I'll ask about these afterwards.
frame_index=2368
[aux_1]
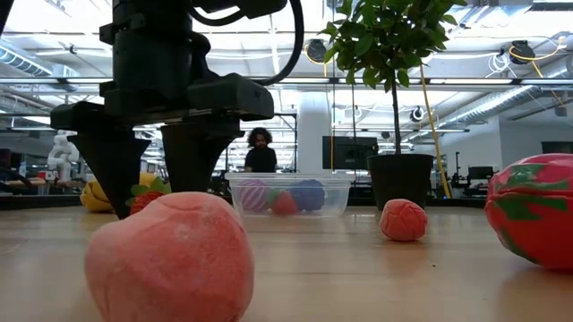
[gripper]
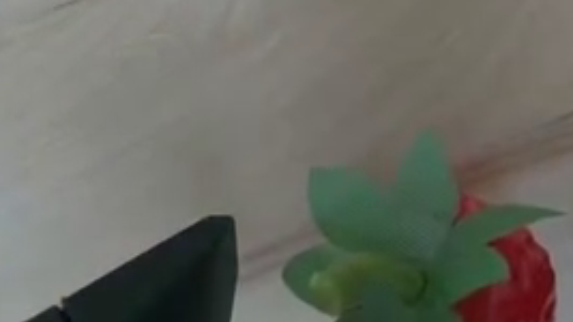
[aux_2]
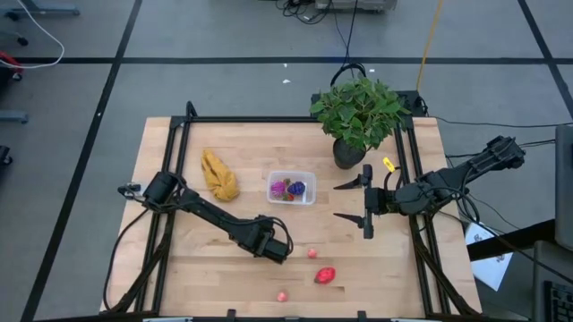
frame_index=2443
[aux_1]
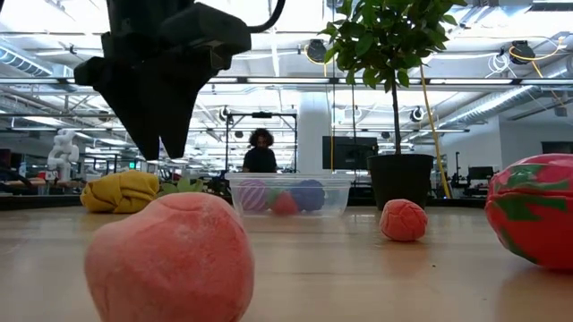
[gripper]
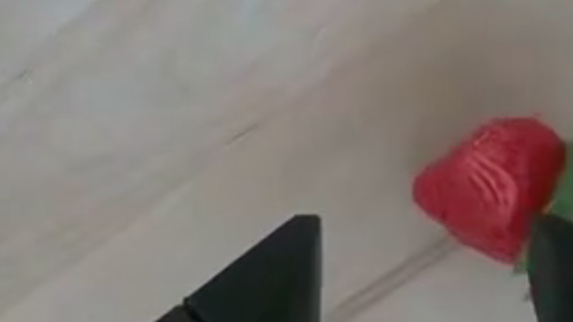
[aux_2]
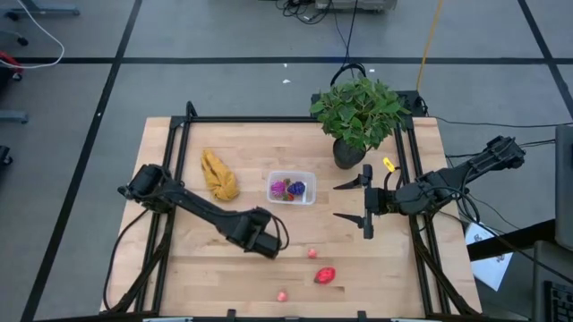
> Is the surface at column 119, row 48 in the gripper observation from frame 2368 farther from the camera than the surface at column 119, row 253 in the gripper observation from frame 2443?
No
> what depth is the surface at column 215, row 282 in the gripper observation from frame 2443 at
Approx. 0.084 m
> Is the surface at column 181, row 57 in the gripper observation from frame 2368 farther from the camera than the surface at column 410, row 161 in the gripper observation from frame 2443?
No
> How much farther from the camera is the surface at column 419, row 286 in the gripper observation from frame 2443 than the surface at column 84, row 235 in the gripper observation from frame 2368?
0.049 m
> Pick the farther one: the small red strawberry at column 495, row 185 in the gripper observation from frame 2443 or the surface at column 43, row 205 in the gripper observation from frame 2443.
The surface at column 43, row 205 in the gripper observation from frame 2443
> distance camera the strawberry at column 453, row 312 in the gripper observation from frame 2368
Approx. 0.096 m
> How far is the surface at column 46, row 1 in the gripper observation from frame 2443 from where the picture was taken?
Approx. 0.172 m
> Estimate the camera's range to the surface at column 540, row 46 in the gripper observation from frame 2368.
Approx. 0.102 m
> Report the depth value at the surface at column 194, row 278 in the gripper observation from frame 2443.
Approx. 0.178 m
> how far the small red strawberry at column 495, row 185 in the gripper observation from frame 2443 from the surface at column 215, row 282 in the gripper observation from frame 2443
Approx. 0.077 m
